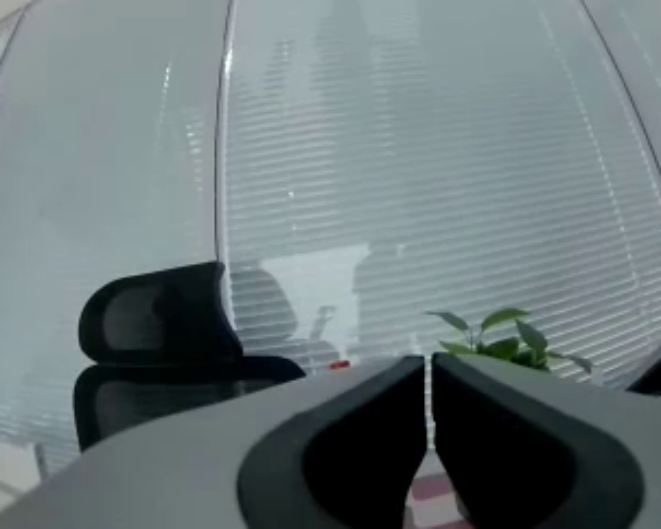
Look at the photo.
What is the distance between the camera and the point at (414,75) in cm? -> around 70.4 centimetres
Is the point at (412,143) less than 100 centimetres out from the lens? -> yes
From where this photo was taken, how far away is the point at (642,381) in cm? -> around 22.0 centimetres
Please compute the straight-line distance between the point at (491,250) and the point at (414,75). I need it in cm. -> around 47.0 centimetres
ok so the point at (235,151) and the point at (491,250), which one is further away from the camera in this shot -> the point at (235,151)
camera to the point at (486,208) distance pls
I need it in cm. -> around 65.0 centimetres
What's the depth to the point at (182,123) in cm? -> around 78.9 centimetres
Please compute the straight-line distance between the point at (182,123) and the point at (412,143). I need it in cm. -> around 57.3 centimetres
